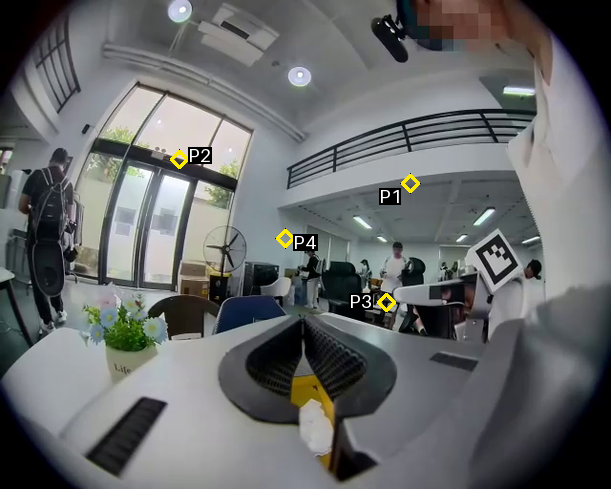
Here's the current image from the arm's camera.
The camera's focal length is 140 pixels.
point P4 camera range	4.08 metres
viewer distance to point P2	2.23 metres
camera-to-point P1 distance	1.82 metres
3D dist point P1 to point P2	4.38 metres
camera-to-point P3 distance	1.24 metres
